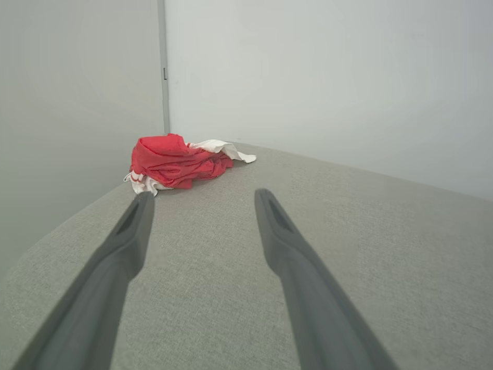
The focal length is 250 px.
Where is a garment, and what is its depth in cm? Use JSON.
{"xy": [172, 162], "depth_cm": 35.6}
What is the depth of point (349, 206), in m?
0.358
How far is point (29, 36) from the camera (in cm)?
47.2
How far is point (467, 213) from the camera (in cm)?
35.6
